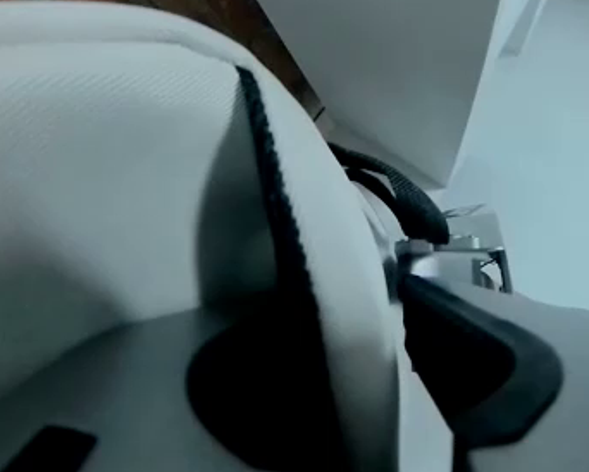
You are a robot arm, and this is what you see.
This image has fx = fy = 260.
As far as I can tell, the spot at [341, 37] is 180 millimeters from the camera.
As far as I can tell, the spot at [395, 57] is 157 millimeters from the camera.
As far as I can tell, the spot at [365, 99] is 273 millimeters from the camera.
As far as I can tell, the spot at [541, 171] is 509 millimeters from the camera.
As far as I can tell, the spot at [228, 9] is 249 millimeters from the camera.
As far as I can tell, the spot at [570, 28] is 405 millimeters from the camera.
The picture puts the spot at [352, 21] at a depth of 150 millimeters.
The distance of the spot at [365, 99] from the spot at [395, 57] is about 119 millimeters.
